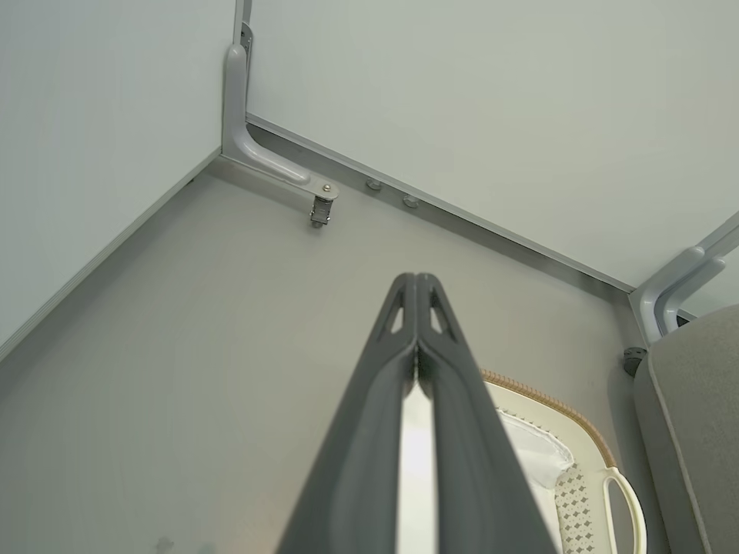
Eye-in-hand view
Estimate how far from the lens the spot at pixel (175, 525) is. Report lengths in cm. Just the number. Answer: 40.5
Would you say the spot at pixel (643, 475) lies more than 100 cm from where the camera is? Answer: No.
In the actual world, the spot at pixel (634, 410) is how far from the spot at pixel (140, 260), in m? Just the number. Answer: 0.940
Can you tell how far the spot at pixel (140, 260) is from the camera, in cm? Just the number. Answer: 60.0
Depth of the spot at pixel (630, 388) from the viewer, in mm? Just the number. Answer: 731
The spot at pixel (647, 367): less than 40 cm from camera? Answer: No.
